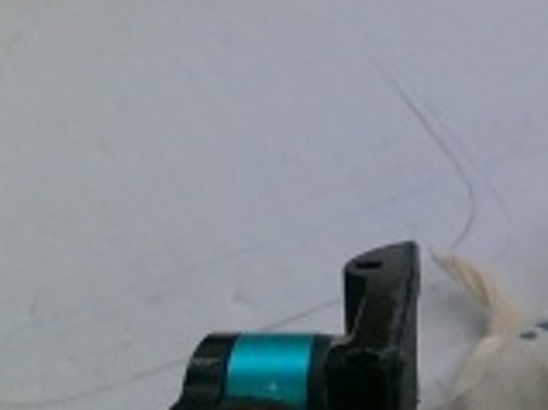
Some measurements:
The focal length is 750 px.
Is the spot at pixel <305, 391> farther from the camera than the spot at pixel <215, 163>?
1) Yes 2) No
2
In this picture, how far from the camera is the spot at pixel <329, 129>?
1) 0.65 m 2) 0.24 m 3) 1.07 m 4) 0.39 m
2
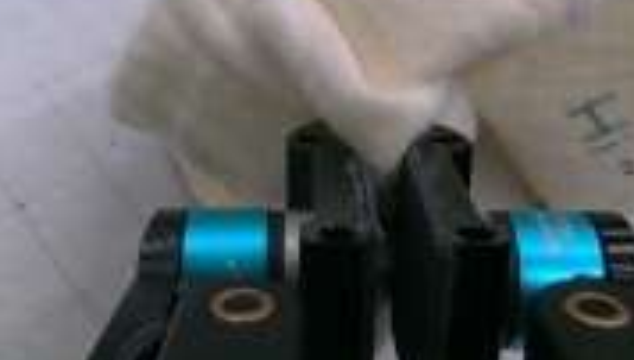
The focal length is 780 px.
Is the spot at pixel <368, 33> farther from the camera than the spot at pixel <208, 122>?
1) No 2) Yes
1
In this picture, how far from the camera is the spot at pixel <76, 133>?
1) 0.17 m 2) 0.31 m
1
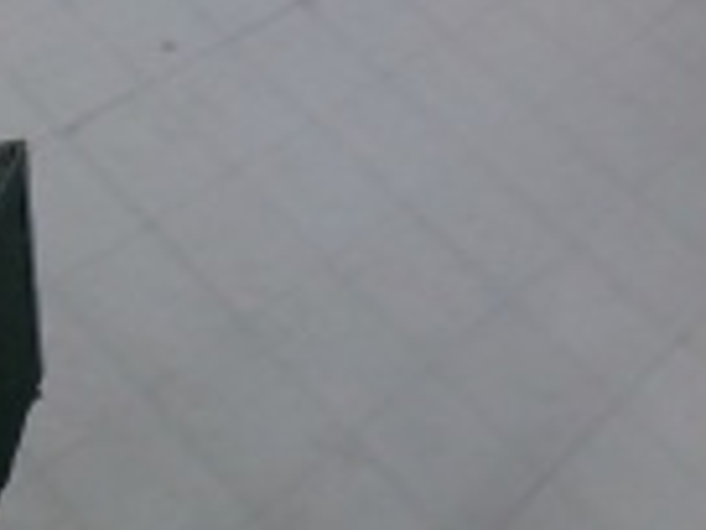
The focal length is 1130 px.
Is the spot at pixel <703, 23> farther from the camera than the spot at pixel <417, 329>?
1) Yes 2) No
1
In this picture, how far from the camera is the spot at pixel <80, 226>?
1) 0.18 m 2) 0.02 m 3) 0.09 m 4) 0.05 m
1
